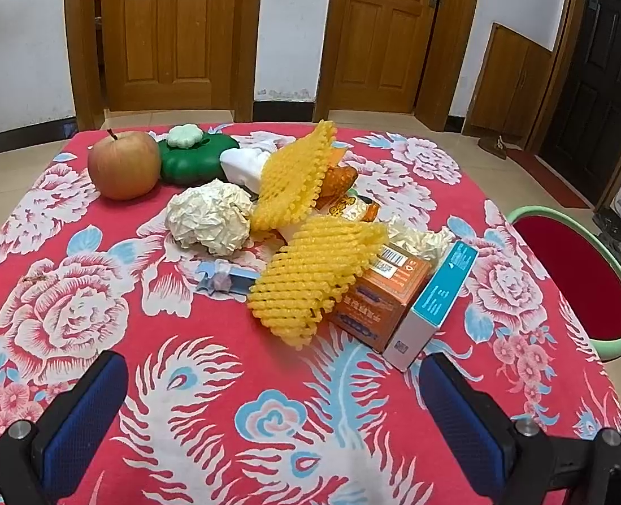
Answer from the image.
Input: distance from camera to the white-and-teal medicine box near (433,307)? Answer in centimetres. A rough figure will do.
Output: 18 cm
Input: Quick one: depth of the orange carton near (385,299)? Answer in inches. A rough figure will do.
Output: 7 in
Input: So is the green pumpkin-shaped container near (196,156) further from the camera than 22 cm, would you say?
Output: yes
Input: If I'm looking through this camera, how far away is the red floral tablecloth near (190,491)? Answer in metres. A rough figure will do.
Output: 0.13 m
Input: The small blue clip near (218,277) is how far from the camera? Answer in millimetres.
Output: 222 mm
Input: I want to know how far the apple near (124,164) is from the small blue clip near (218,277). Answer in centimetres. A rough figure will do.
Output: 14 cm
